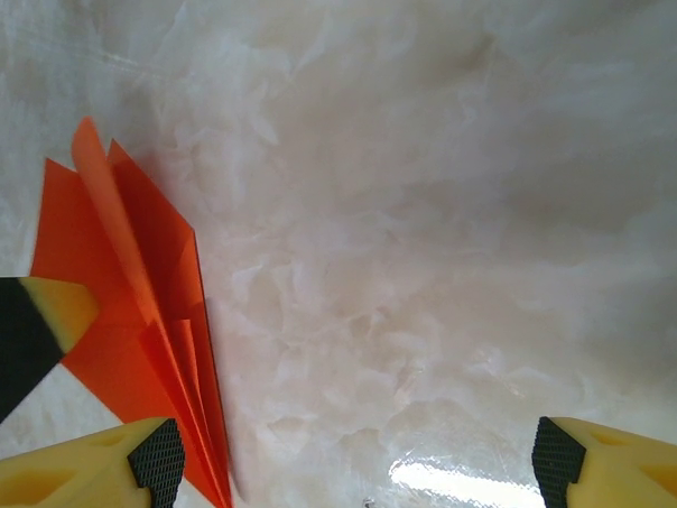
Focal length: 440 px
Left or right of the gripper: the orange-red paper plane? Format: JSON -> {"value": "left"}
